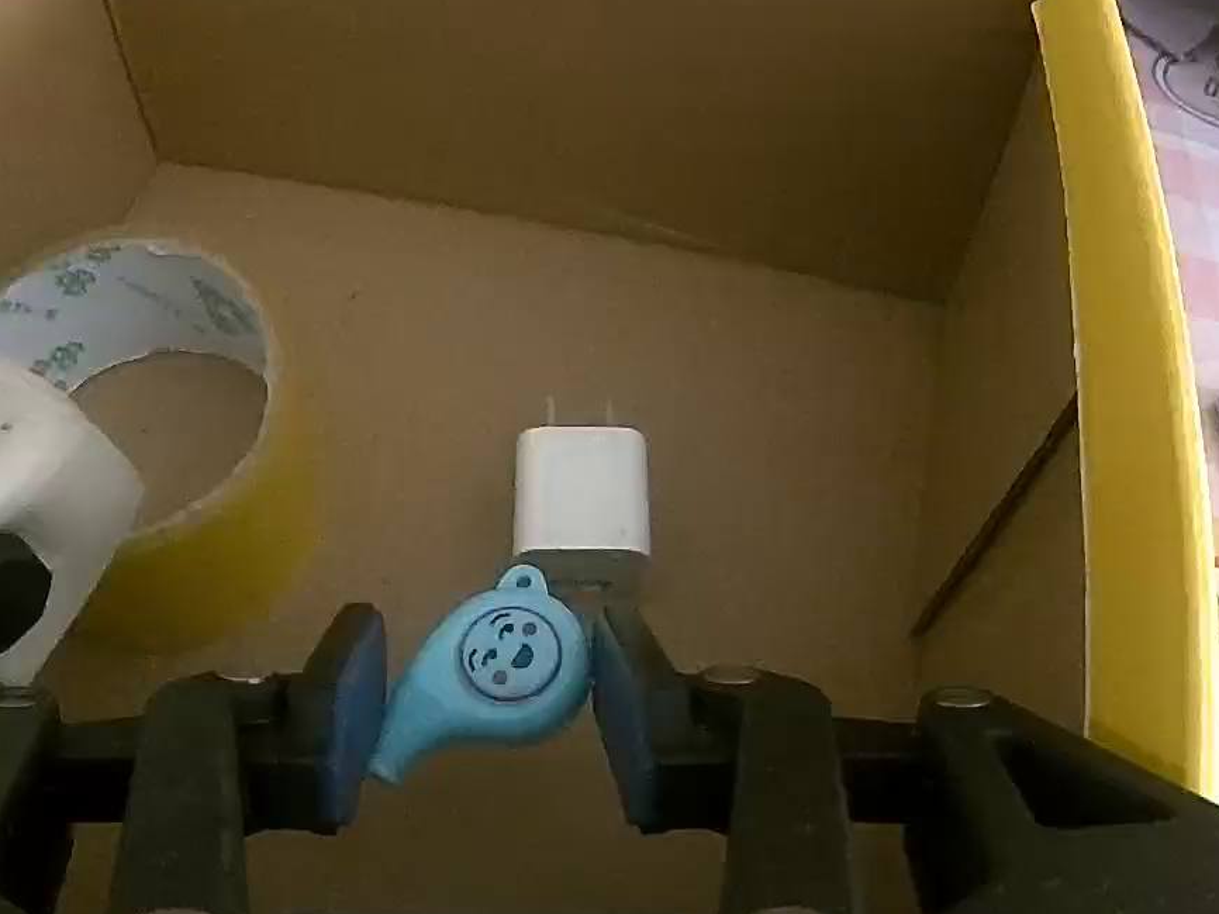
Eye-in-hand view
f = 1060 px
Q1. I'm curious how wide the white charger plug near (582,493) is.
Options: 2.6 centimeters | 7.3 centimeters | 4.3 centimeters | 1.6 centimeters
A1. 2.6 centimeters

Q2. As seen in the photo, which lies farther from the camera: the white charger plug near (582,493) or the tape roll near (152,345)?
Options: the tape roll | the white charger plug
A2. the tape roll

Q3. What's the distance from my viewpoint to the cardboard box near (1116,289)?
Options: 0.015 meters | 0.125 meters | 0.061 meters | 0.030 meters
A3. 0.125 meters

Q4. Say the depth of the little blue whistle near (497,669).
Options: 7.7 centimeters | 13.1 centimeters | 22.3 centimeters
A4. 13.1 centimeters

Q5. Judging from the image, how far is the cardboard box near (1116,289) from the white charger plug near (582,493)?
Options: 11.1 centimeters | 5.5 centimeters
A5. 11.1 centimeters

